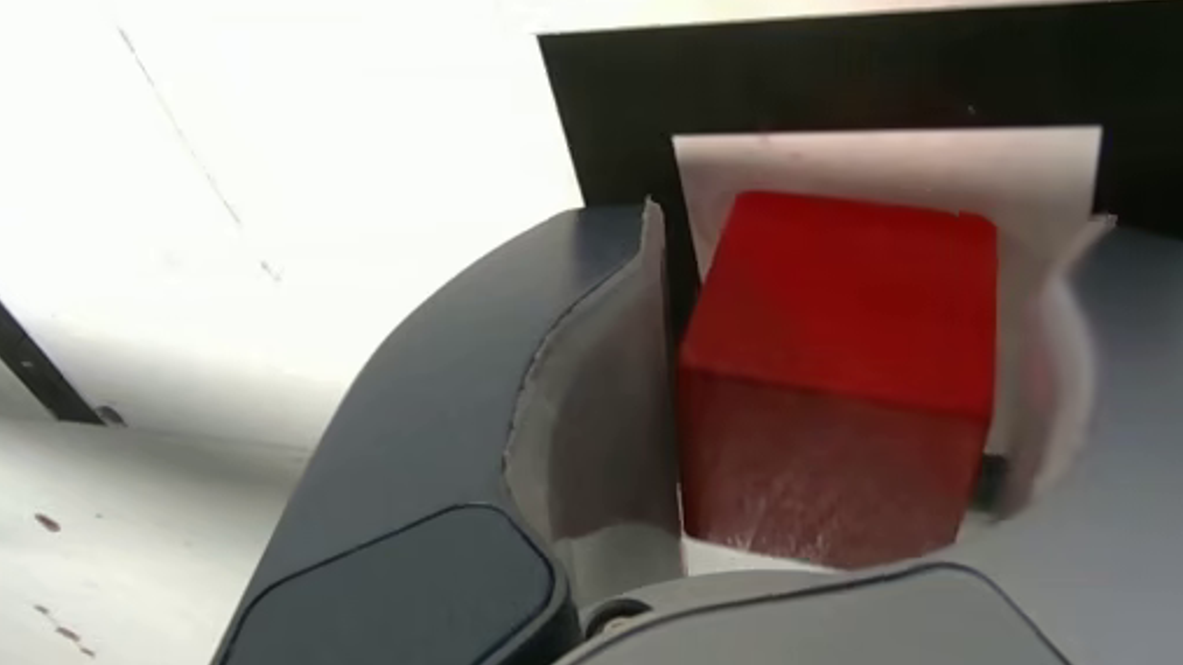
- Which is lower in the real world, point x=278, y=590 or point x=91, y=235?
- Point x=91, y=235.
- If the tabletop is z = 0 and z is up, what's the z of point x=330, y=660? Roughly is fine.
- 10 centimeters.
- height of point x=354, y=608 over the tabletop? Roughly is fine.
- 9 centimeters.
